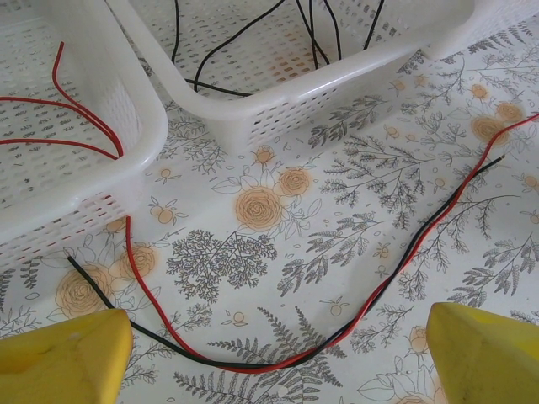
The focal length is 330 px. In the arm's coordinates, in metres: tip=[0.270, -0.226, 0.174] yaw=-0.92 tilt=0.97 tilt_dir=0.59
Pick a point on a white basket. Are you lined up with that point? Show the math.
White basket: at (61, 191)
Where the gripper would land if it went straight down: (259, 361)
Error right in the picture: about -0.103 m
Error up in the picture: about 0.068 m
Picture right, in the arm's axes = (cos(yaw), sin(yaw)) = (cos(-0.92), sin(-0.92)) = (0.606, -0.796)
Picture up, in the arm's axes = (-sin(yaw), cos(yaw)) = (0.796, 0.606)
Move = error right * picture right + error up * picture up = -0.103 * (0.606, -0.796) + 0.068 * (0.796, 0.606) = (-0.008, 0.123) m
New position = tip + move = (0.270, -0.226) + (-0.008, 0.123) = (0.262, -0.103) m
Distance to move = sqrt((-0.008)^2 + 0.123^2) = 0.123 m
Lined up (within 0.02 m)? 0.123 >= 0.02, so no
